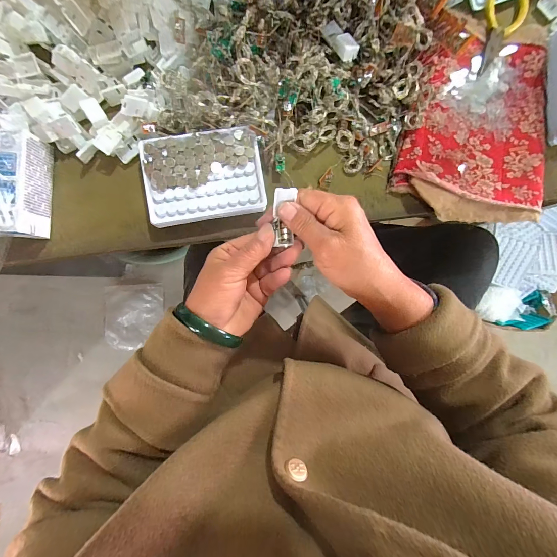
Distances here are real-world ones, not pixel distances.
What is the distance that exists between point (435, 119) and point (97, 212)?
0.409 metres

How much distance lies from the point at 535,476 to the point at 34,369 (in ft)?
4.204

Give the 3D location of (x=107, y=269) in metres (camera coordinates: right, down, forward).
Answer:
(-0.493, -0.027, 0.814)

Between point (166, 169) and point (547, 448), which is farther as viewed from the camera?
point (166, 169)

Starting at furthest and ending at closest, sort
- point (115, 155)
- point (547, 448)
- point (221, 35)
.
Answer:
point (115, 155), point (221, 35), point (547, 448)

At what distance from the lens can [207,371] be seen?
0.844 feet

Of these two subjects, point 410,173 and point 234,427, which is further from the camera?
point 410,173

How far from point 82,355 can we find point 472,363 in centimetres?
114.9

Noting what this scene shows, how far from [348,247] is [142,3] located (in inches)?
13.11

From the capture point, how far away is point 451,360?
0.235 m

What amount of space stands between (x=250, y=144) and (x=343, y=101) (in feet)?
0.388

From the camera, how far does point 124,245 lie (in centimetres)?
33.3

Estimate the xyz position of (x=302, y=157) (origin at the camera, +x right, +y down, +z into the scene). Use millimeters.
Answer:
(28, -146, 340)

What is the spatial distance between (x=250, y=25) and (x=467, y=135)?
27.1 cm

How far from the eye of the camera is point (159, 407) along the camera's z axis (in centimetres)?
23.8

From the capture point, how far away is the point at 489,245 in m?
0.412

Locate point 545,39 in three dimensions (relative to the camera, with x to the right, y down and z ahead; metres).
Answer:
(0.314, -0.282, 0.332)

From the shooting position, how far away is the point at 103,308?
3.258 feet

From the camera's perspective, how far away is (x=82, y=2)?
297 millimetres

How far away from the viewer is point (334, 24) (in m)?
0.310

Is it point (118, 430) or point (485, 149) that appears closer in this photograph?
point (118, 430)

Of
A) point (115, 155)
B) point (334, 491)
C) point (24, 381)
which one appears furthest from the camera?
point (24, 381)

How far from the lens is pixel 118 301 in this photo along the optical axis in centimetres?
101.7
